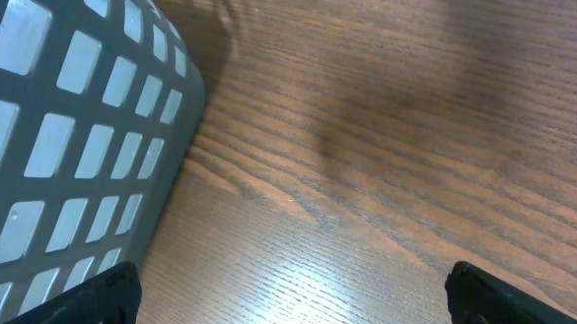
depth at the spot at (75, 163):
13.7 cm.
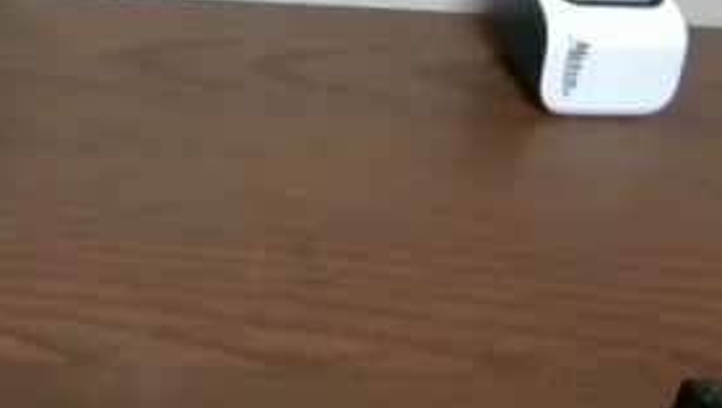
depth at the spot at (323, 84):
51.0 cm.
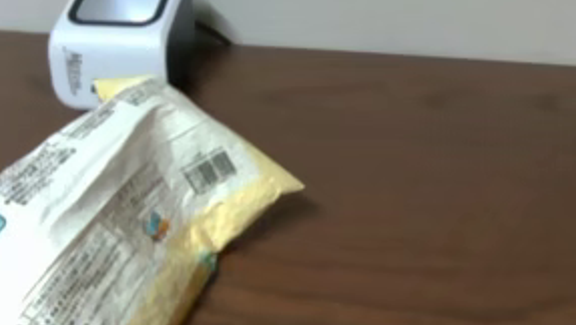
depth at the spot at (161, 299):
32.0 cm.
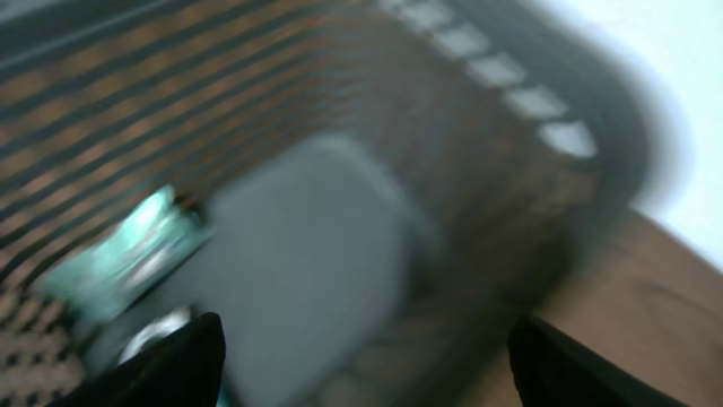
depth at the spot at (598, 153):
21.5 cm.
